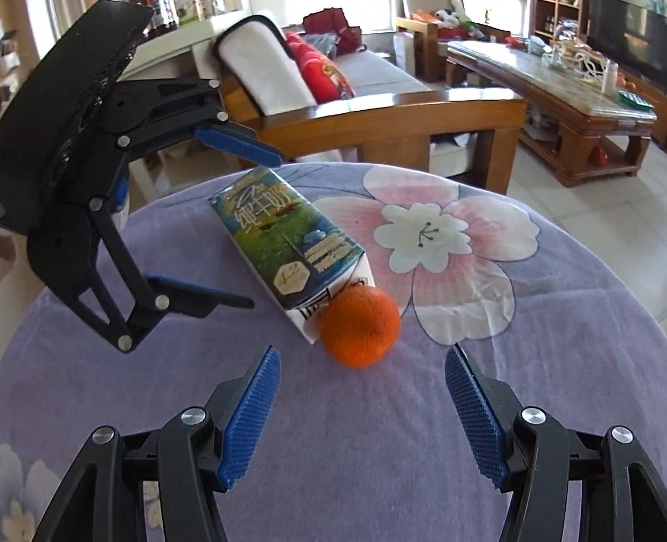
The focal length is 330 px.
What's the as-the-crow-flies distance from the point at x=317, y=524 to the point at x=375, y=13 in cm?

353.0

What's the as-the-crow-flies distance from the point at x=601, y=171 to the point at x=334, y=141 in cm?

148.1

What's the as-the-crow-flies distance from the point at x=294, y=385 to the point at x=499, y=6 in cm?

419.5

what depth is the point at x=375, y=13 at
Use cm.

244.5

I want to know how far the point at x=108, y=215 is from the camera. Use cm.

12.1

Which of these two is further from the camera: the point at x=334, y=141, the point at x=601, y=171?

point at x=601, y=171

